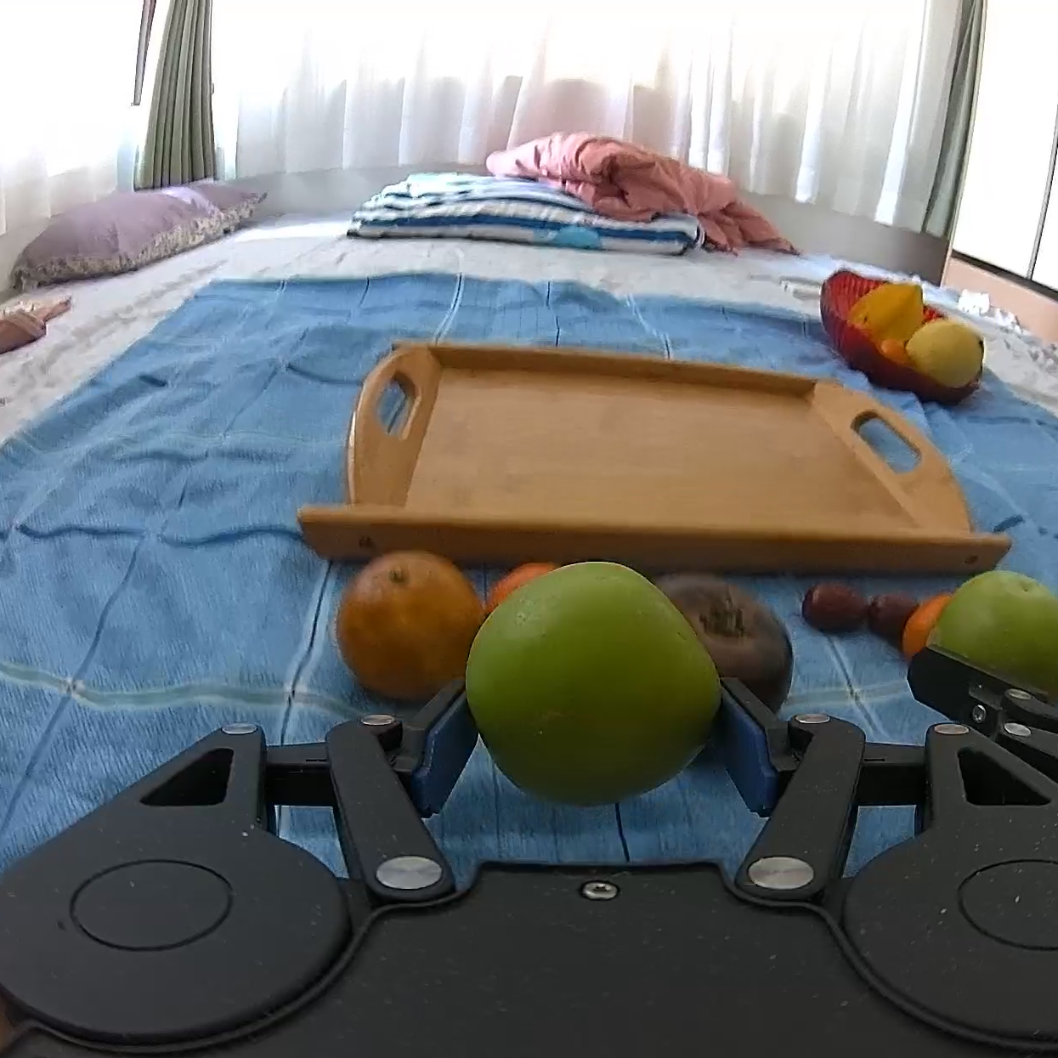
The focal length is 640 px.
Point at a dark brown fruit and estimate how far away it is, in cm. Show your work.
Location: (729, 633)
Edge pixels: (698, 574), (785, 698)
Span in pixels = sqrt((785 - 698)**2 + (698 - 574)**2) = 151 px
Real span ~ 5.3 cm
Depth = focal length * real span / span in pixels = 640 * 5.3 / 151 = 22.5 cm
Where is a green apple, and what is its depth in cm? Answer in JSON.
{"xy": [593, 679], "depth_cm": 12.3}
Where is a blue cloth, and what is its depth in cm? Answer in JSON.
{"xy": [133, 510], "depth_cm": 28.3}
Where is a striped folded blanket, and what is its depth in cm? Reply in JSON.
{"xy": [516, 216], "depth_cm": 111.1}
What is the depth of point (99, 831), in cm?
5.4
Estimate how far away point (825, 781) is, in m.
0.080
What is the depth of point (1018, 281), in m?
1.308
